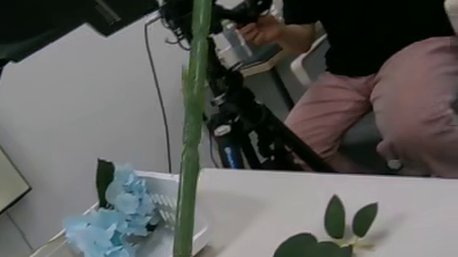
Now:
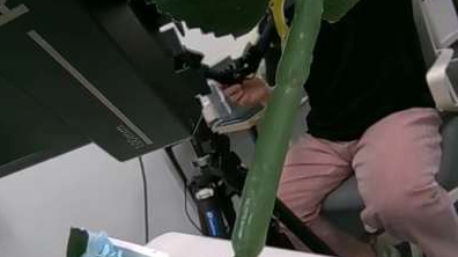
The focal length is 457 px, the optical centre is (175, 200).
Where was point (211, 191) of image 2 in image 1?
[228, 127]
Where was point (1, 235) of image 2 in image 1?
[37, 186]
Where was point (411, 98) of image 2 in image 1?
[429, 28]
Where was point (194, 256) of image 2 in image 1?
[213, 185]
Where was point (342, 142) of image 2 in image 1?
[360, 78]
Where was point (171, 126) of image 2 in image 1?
[141, 17]
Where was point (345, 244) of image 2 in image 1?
hidden
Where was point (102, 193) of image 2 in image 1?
[129, 143]
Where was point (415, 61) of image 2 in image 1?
out of view
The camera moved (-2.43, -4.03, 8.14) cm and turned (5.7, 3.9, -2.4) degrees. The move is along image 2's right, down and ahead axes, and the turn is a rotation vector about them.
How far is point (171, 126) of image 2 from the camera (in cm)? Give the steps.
In image 1: (141, 17)
Lens distortion: small
Corrected for the turn = (141, 17) rotated by (-5.7, -3.9, 2.4) degrees = (118, 65)
Disparity in y = 65 − 126 = -61 px
Pixels from centre = 65 − 200 = -135 px
Depth = (focal length × move down − pixels from centre × move ahead) / disparity = (457 × (-4.03) − (-135) × 8.14) / (-61) = (-1841.71 − (-1098.9)) / (-61) = -742.81 / (-61) = 12.2 cm
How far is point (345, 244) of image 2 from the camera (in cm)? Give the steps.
In image 1: hidden, so can't triangulate
Estimated depth ≈ 150.1 cm
